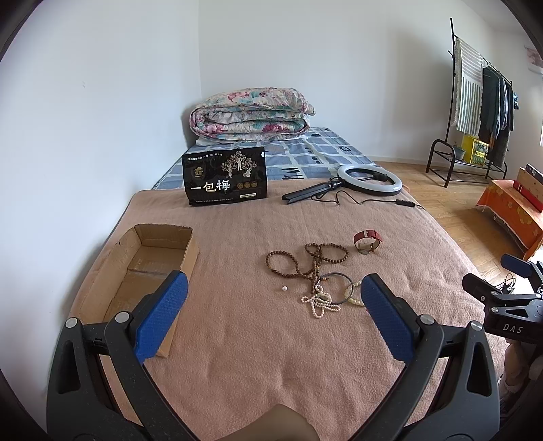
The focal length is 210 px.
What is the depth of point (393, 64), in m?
1.286
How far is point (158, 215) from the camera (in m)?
0.548
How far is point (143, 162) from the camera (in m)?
0.692
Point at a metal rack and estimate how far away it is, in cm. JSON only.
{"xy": [447, 179], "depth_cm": 136.4}
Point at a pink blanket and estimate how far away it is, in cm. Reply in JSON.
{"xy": [249, 349], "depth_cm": 26.0}
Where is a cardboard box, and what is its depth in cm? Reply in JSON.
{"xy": [149, 251], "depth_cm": 41.5}
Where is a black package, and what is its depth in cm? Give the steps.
Pixel: (217, 175)
Edges: (183, 176), (265, 170)
Span in the image = sqrt((265 - 183)**2 + (176 - 170)**2) = 82 px
True span ~ 23.3 cm
Depth = focal length * true span / span in the image = 210 * 23.3 / 82 = 59.7 cm
